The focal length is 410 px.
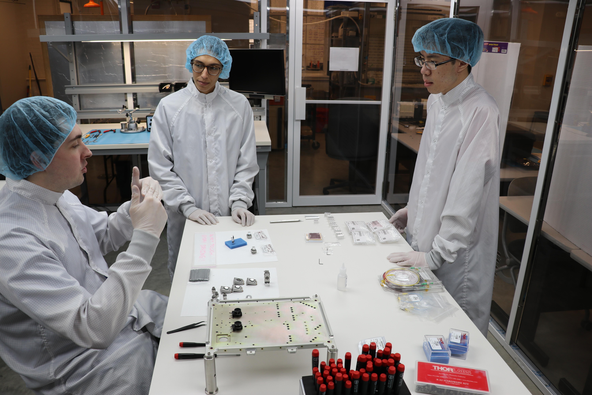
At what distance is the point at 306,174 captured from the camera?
4426 mm

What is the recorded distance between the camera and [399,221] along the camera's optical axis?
2.09 meters

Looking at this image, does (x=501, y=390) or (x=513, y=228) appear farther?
(x=513, y=228)

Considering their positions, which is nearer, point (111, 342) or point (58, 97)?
point (111, 342)

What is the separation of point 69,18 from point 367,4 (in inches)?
110

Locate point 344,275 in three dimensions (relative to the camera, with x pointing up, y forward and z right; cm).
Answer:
(-27, 145, 17)

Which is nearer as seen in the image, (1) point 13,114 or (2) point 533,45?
(1) point 13,114

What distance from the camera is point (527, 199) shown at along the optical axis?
2.31 metres

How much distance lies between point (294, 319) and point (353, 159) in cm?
340

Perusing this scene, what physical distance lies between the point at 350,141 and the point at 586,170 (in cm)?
263

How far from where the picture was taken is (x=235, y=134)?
2248mm

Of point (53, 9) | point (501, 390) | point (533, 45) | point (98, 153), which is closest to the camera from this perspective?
point (501, 390)

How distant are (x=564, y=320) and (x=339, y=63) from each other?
2.92 m

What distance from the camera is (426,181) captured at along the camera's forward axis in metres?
1.77

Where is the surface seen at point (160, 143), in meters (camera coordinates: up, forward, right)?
(0.28, 2.13, -0.70)

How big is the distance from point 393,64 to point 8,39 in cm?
377

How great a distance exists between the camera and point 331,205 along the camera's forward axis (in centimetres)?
452

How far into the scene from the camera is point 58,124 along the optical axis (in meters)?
1.19

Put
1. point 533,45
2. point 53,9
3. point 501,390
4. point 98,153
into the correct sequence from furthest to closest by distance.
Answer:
point 53,9
point 98,153
point 533,45
point 501,390

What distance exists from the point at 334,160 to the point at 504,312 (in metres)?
2.35

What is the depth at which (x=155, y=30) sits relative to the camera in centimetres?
390

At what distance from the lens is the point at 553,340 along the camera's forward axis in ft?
7.14

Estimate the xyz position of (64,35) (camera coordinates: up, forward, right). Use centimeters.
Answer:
(139, 352, -198)
